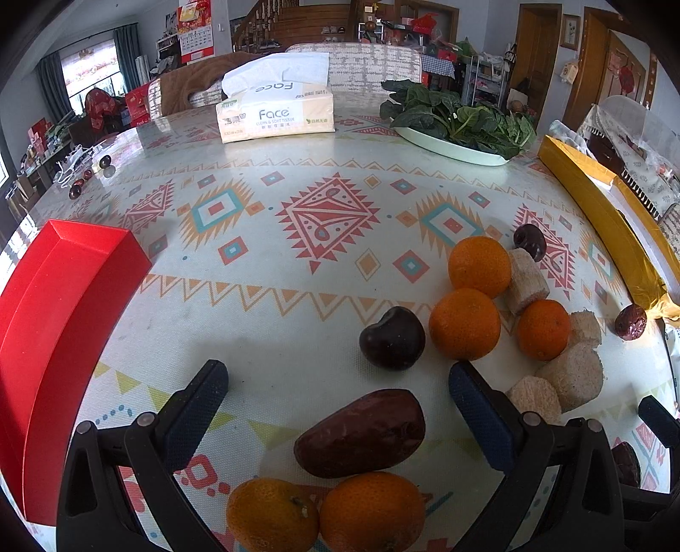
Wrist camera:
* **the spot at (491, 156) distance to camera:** 8.7 inches
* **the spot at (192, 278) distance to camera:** 5.8 inches
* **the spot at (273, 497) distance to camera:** 2.5 inches
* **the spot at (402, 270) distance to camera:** 5.9 inches
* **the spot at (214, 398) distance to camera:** 3.6 inches
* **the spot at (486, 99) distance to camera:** 97.1 inches
